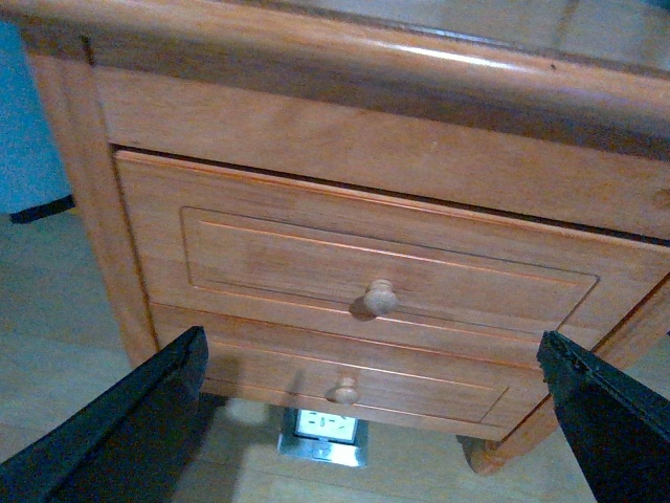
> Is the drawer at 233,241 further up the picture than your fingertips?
Yes.
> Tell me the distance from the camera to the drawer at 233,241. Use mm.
285mm.
